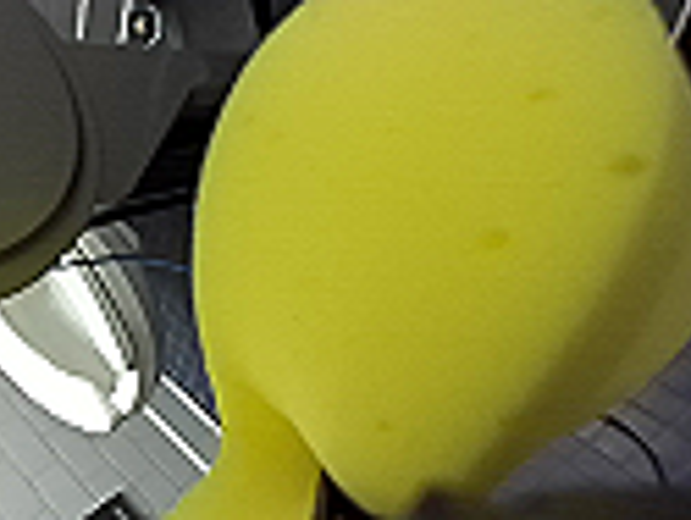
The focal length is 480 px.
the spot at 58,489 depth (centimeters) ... 101.7
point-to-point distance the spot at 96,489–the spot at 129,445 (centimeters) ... 12.1
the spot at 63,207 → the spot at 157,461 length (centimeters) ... 114.9
